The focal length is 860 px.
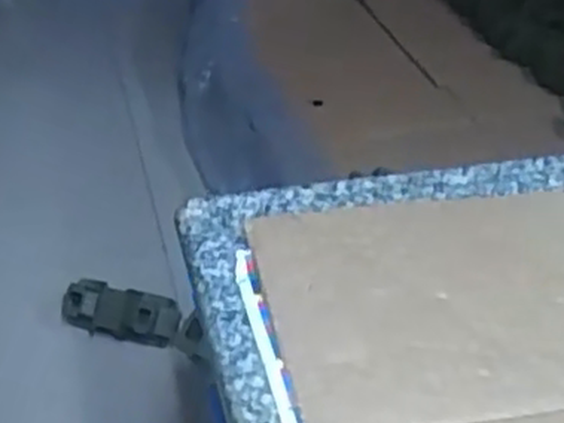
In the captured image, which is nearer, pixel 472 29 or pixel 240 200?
pixel 240 200

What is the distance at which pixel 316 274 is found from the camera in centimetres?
39.2

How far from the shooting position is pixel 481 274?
1.308 ft

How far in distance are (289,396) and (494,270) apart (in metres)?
0.12

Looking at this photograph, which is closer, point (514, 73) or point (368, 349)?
point (368, 349)

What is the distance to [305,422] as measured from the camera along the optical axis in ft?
1.08

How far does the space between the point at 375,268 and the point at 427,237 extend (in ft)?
0.12

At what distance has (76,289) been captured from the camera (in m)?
1.32

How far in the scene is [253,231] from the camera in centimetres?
41.2

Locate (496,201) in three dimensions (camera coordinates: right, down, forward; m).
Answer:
(0.112, -0.005, 0.452)

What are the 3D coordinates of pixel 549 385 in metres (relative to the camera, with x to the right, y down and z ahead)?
(0.107, 0.069, 0.348)

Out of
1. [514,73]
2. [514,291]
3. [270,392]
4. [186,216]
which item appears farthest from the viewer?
[514,73]

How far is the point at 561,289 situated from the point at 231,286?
14.9 cm

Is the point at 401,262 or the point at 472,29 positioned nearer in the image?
the point at 401,262

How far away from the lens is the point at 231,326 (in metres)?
0.37

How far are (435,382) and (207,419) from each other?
2.906 feet

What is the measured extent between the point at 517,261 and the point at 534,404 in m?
0.09

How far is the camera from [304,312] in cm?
37.3

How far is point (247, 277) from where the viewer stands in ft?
1.29

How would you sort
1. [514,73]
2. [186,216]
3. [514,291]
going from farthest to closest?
1. [514,73]
2. [186,216]
3. [514,291]

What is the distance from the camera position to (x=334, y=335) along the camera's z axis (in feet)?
1.19

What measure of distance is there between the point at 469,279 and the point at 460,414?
3.09 inches

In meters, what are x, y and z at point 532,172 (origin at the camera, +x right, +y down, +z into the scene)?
(0.138, -0.022, 0.478)
